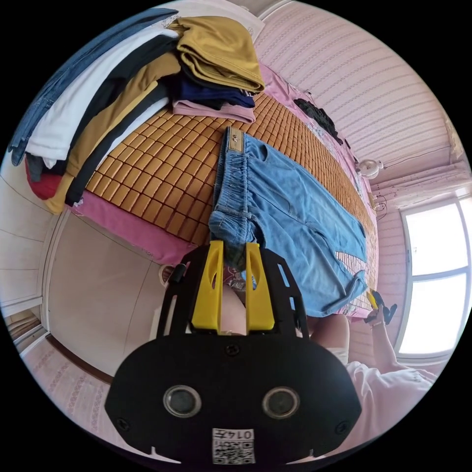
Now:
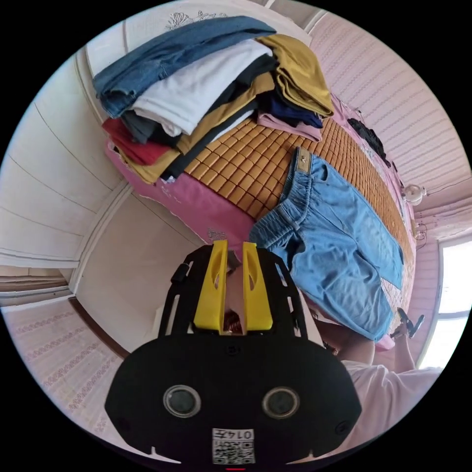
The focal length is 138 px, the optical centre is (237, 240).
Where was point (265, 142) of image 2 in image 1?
[180, 133]
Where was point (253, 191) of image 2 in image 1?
[160, 195]
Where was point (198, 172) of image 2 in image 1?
[100, 188]
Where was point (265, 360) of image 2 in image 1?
on the gripper
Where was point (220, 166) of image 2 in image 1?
[122, 174]
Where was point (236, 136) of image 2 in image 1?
[145, 133]
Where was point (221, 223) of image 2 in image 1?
[133, 240]
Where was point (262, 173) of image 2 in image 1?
[173, 170]
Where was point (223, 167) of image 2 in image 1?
[126, 175]
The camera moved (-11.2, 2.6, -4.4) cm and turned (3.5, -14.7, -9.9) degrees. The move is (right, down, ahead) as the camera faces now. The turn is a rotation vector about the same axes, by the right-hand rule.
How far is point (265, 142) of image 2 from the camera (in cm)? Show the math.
In image 1: (180, 133)
Lens distortion: too large to triangulate
Depth by eye ≈ 36.6 cm
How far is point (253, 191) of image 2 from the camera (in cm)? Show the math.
In image 1: (160, 195)
Lens distortion: too large to triangulate
Depth by eye ≈ 33.0 cm
